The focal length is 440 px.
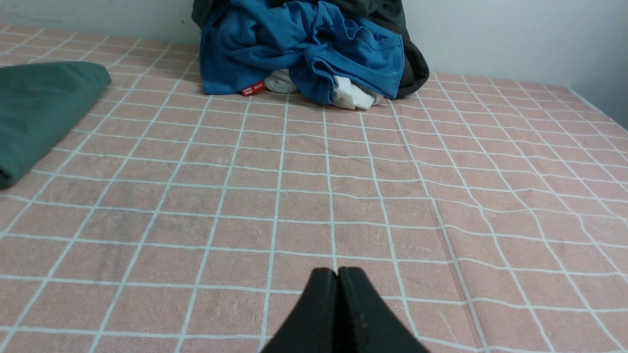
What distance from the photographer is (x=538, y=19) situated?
704 millimetres

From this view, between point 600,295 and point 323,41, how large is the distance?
0.415 meters

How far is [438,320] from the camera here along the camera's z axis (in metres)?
0.311

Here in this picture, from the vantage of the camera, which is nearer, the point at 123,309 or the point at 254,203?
the point at 123,309

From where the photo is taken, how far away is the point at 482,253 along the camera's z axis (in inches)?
14.82

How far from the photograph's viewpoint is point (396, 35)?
1.835 feet

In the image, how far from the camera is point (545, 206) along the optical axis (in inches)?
17.53

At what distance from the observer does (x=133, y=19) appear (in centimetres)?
69.8

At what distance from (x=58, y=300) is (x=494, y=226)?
0.351m

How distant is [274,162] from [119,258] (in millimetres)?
180

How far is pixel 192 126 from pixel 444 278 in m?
0.314

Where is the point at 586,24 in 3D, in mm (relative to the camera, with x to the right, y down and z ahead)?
(414, -253, 704)

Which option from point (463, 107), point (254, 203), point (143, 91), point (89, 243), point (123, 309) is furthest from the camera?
point (463, 107)

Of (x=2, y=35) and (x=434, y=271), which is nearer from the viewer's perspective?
(x=434, y=271)

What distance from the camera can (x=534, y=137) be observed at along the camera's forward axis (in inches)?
22.73

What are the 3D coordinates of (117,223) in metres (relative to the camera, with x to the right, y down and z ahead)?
(-0.163, 0.031, 0.353)

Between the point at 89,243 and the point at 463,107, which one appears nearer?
the point at 89,243

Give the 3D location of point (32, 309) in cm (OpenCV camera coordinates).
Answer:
(-18.3, 7.8, 28.1)

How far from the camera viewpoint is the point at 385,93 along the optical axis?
1.929 ft

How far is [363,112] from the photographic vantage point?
0.585 metres

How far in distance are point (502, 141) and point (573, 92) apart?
0.285 meters

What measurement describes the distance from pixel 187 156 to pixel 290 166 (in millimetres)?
103

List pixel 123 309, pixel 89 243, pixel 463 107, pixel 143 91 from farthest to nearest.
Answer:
pixel 463 107 → pixel 143 91 → pixel 89 243 → pixel 123 309
